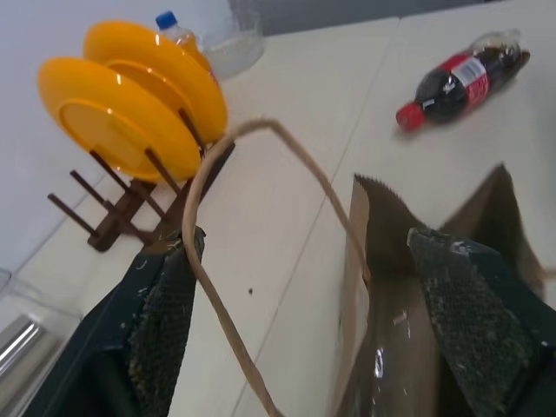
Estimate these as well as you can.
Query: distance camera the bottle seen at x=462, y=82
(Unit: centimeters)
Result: 34.7 cm
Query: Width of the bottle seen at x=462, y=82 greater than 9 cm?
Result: no
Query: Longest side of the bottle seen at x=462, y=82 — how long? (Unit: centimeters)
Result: 15.7 cm
